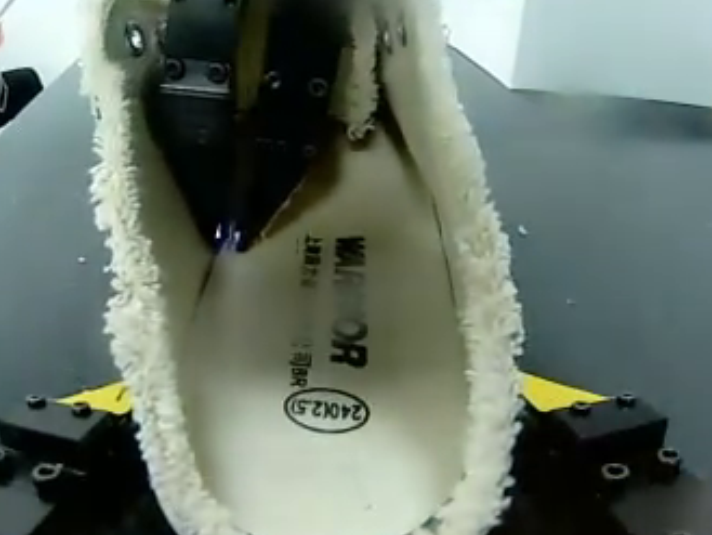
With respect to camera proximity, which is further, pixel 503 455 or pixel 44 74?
pixel 44 74

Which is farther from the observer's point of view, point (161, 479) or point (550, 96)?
point (550, 96)

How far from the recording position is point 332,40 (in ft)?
0.358

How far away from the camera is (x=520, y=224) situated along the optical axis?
0.625 ft

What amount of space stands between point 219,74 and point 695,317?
19.6 cm

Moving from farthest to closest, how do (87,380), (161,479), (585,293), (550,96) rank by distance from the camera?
(550,96)
(585,293)
(87,380)
(161,479)

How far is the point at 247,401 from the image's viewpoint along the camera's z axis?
0.096 m

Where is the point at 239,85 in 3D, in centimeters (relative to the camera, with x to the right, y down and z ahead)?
(-3.1, -4.8, 11.2)

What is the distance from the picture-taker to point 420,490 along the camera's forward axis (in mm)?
80

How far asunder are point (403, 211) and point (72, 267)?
12.6 cm

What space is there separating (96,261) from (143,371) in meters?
0.104

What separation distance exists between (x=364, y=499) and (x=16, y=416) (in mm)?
68

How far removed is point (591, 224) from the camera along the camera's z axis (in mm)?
194

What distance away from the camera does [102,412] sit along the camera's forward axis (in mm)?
76

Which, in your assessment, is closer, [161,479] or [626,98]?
[161,479]

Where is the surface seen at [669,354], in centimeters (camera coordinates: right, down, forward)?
(11.5, 3.5, 13.7)

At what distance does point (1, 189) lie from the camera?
188 mm

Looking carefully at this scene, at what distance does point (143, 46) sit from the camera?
10.3 centimetres

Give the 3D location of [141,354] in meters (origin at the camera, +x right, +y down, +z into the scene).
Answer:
(-0.038, 0.017, 0.075)

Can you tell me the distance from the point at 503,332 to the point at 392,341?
31 mm

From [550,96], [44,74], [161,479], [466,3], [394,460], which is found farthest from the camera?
[44,74]

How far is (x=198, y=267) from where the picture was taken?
0.395 ft

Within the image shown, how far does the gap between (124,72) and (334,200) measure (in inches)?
2.80
